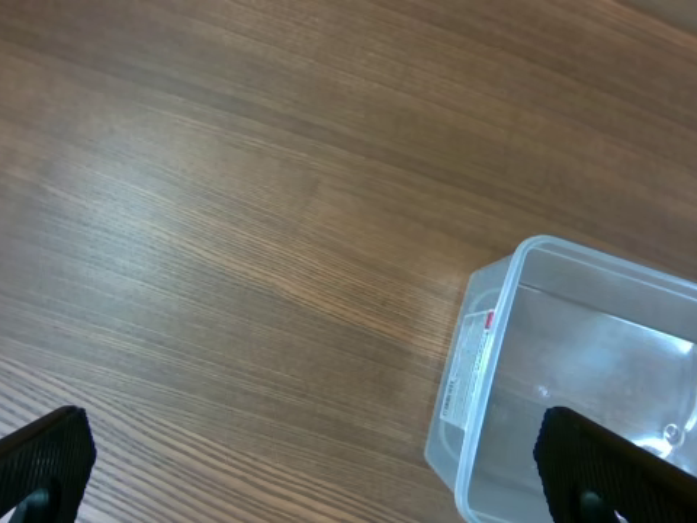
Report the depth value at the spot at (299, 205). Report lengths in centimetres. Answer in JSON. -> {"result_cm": 38.7}
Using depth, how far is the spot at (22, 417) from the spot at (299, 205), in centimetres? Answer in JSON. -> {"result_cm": 26.2}
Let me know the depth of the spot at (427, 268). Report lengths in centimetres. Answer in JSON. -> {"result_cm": 39.7}
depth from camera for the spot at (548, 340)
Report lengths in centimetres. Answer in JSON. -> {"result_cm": 40.5}
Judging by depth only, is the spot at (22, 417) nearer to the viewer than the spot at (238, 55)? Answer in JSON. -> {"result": true}
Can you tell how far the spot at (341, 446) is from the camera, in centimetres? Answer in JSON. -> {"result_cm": 36.3}
